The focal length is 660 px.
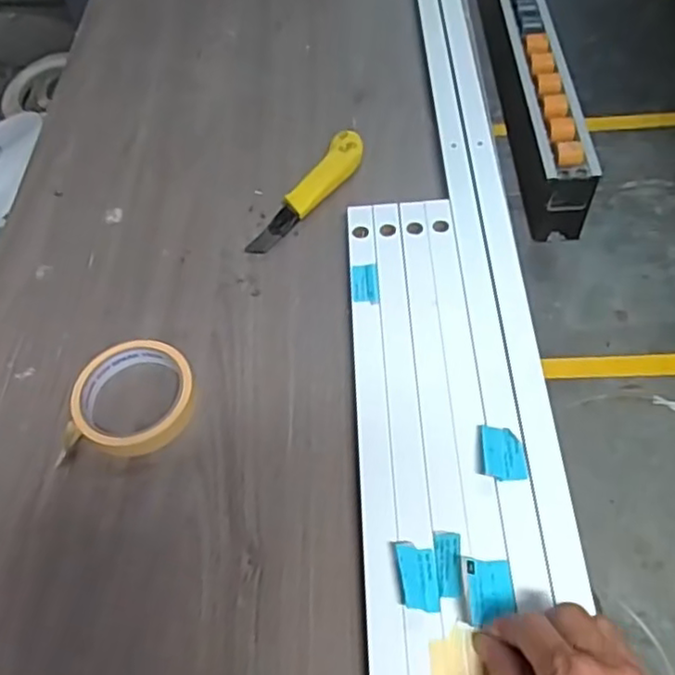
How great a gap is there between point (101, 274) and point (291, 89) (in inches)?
12.13

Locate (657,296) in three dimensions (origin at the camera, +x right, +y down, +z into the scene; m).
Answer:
(0.785, -0.101, 1.617)

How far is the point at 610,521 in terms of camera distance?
134.7 centimetres

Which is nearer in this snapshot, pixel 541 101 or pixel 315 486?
pixel 315 486

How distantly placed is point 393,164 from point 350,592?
409 mm

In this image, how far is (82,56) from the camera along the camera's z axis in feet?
2.640

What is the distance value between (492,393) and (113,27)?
69.1cm

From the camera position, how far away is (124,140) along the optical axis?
2.355 feet

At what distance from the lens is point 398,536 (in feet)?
1.442

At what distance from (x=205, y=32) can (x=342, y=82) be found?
8.22 inches

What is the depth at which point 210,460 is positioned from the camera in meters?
0.500

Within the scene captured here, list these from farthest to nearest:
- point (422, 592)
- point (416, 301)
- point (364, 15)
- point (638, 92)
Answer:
point (638, 92), point (364, 15), point (416, 301), point (422, 592)

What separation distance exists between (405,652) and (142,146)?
565 millimetres

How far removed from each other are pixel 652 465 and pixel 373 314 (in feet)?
3.638

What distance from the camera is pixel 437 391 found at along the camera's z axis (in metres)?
0.499

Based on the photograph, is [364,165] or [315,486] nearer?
[315,486]

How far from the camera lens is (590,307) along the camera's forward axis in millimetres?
1602

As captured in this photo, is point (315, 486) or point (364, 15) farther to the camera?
point (364, 15)

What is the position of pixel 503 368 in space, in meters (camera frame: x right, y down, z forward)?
(0.127, 0.024, 0.503)

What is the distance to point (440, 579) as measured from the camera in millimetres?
420

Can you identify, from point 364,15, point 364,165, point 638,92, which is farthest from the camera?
point 638,92

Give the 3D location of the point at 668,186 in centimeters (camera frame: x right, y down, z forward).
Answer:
(91.8, -41.7, 182.8)

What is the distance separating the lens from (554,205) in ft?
2.220
